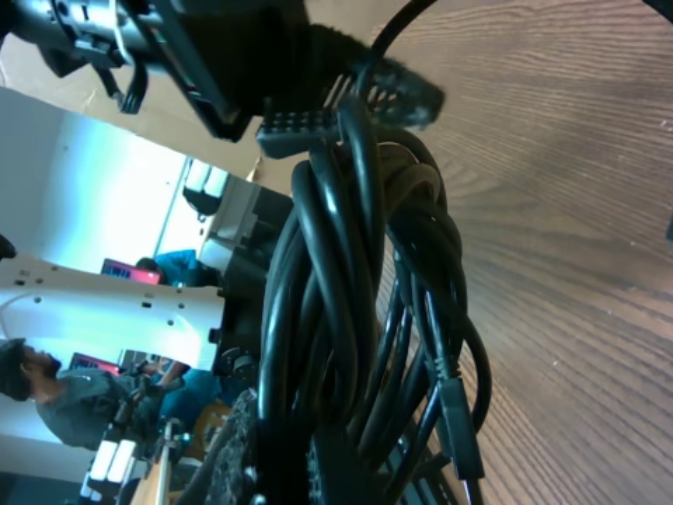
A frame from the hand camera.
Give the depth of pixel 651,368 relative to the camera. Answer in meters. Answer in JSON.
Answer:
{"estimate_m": 0.239}
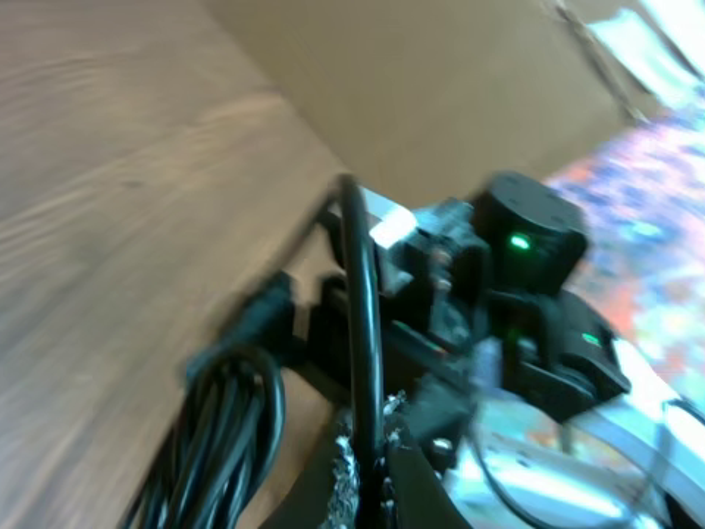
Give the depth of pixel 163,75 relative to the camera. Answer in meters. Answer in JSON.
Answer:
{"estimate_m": 0.658}
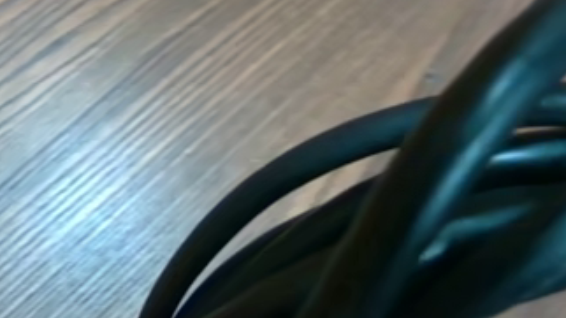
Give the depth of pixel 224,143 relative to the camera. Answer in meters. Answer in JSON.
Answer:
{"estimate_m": 0.254}
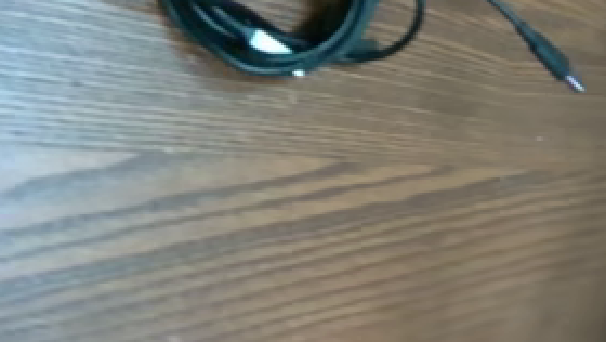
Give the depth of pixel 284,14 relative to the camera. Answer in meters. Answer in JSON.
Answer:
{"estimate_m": 0.357}
